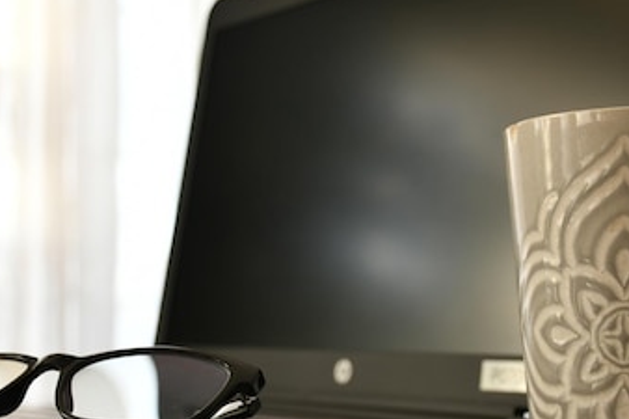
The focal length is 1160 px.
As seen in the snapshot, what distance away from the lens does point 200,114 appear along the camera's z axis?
107cm

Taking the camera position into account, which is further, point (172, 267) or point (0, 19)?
point (0, 19)

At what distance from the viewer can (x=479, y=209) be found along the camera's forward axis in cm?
74

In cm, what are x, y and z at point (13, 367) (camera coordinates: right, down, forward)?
(-14, 8, 57)

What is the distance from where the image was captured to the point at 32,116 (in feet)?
6.77

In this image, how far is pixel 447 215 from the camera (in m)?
0.76

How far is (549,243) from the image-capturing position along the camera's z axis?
43 cm

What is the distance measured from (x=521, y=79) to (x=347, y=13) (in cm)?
23

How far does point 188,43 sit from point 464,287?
60.5 inches

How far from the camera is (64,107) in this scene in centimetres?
208

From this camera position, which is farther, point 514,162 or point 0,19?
point 0,19

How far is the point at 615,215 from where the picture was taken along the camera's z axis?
16.2 inches

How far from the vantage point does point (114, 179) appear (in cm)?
211

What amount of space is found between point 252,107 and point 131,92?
1.20 m

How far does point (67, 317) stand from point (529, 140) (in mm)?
1709

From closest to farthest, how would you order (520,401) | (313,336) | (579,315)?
(579,315), (520,401), (313,336)

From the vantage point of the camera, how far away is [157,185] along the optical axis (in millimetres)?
2143

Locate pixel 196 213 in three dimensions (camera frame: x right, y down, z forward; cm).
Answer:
(-10, 0, 104)

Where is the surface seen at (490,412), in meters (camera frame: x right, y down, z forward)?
(0.11, 0.12, 0.69)

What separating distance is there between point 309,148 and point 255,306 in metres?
0.13

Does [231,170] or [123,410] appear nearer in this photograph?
[123,410]

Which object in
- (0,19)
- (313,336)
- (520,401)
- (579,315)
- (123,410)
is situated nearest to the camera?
(579,315)

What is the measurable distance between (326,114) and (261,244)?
4.7 inches
